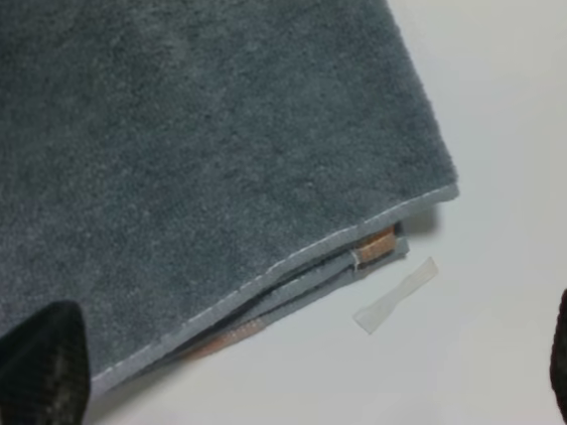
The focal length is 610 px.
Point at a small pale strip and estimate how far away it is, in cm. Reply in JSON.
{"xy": [396, 294], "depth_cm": 24.9}
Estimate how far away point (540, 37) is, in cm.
27.3
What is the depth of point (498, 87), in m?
0.27
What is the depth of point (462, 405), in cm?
25.7
